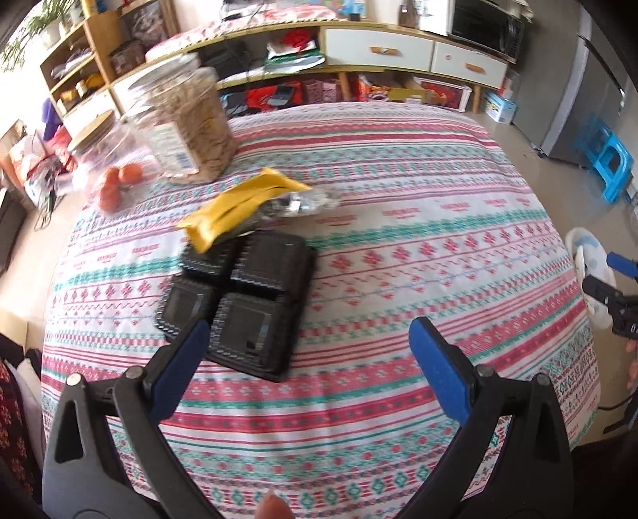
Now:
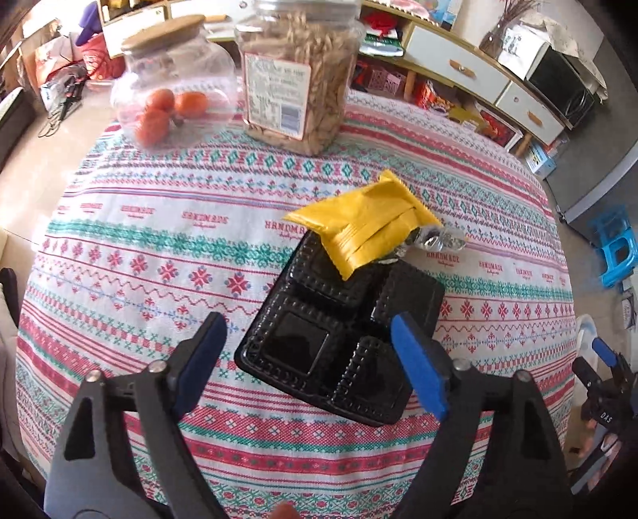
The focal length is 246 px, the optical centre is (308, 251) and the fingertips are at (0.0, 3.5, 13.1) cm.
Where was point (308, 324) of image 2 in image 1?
[189, 293]
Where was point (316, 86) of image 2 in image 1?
[184, 132]
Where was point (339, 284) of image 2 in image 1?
[208, 260]
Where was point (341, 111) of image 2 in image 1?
[226, 138]
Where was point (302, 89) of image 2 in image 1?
[178, 138]
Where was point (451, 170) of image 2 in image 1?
[346, 144]
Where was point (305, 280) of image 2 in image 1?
[188, 264]
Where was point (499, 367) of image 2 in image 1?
[439, 308]
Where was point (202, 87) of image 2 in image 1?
[134, 159]
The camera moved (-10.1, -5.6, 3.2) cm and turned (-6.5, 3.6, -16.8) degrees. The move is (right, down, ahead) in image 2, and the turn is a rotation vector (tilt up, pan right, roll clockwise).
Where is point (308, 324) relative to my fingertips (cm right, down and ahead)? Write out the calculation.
In image 1: (189, 293)
Lens distortion: too large to triangulate
Depth by eye ~ 12.7 cm
Right of the camera = (x - centre x) * depth / focal length = (308 - 308) * 12.7 / 246 = 0.0 cm
Down from the camera = (y - centre y) * depth / focal length = (324 - 251) * 12.7 / 246 = 3.8 cm
Offset = (right, down, depth) - fingertips = (0.0, 3.8, 12.7) - (0.0, 3.5, 13.1) = (0.0, 0.3, -0.4) cm
Would closing now pinch that exact spot? yes
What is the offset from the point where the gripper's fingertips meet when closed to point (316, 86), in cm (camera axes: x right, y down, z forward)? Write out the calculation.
In image 1: (184, 132)
Lens distortion: too large to triangulate
Depth by eye ~ 15.3 cm
Right of the camera ~ 0.6 cm
Down from the camera ~ -12.2 cm
Offset = (right, down, depth) - fingertips = (0.6, -12.2, 15.3) - (0.0, 3.5, 13.1) = (0.6, -15.7, 2.2) cm
Would closing now pinch that exact spot? no
